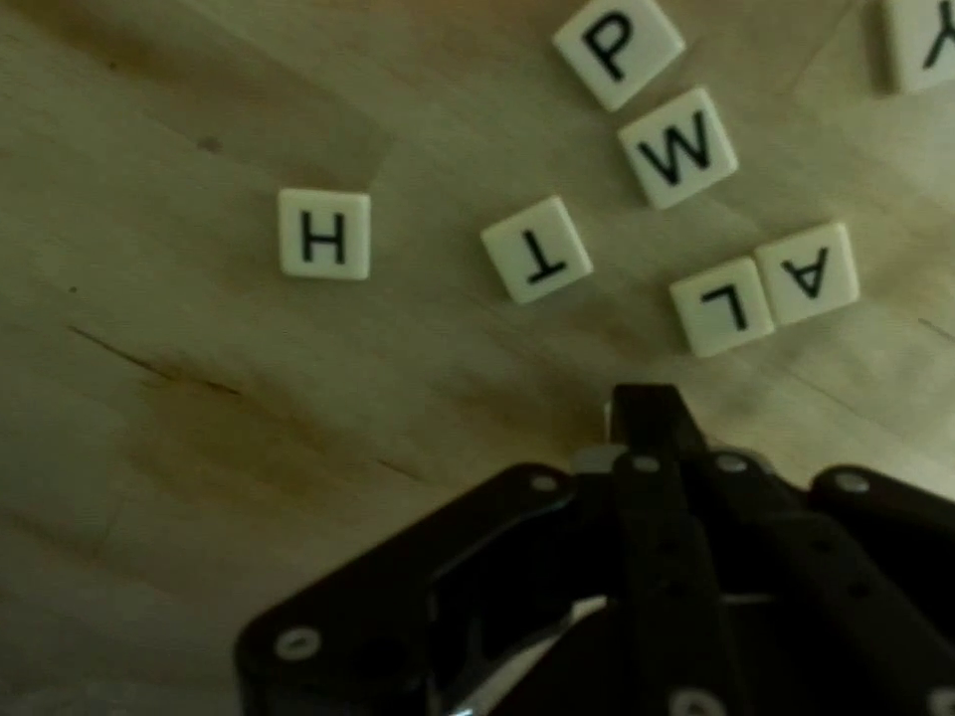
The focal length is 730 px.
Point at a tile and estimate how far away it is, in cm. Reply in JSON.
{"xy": [678, 147], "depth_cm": 14.7}
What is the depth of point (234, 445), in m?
0.18
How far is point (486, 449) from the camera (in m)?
0.18
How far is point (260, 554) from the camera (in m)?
0.20
